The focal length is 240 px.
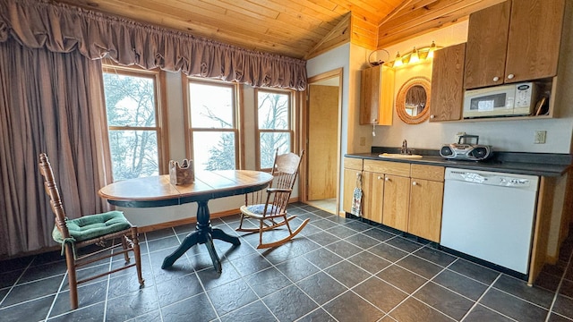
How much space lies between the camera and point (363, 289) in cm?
175

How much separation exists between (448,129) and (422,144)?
0.34m

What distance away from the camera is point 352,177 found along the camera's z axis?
10.3ft

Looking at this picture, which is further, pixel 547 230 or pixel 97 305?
pixel 547 230

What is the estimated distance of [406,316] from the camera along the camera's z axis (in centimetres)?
149

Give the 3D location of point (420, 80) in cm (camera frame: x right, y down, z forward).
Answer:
(163, -99, 289)

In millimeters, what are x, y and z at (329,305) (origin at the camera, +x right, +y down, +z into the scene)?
(284, 965, 1587)

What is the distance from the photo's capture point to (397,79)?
315 centimetres

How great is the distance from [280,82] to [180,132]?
5.24 feet

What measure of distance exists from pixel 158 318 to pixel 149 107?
2.24 metres

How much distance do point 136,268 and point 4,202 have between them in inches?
54.1

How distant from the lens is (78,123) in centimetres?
231

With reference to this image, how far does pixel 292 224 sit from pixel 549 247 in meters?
2.44

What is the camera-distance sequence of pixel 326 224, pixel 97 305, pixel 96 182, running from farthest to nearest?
pixel 326 224, pixel 96 182, pixel 97 305

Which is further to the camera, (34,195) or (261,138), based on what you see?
(261,138)

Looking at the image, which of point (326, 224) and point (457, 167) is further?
point (326, 224)

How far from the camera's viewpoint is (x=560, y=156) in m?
2.00

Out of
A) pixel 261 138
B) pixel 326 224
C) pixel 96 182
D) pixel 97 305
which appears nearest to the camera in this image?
pixel 97 305

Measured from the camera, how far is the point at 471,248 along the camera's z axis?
2.10m

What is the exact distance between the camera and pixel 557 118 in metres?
2.02

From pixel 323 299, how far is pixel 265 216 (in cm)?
91

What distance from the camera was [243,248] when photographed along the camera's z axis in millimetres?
2404

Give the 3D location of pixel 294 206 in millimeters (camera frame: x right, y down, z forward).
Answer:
(124, 739, 3883)
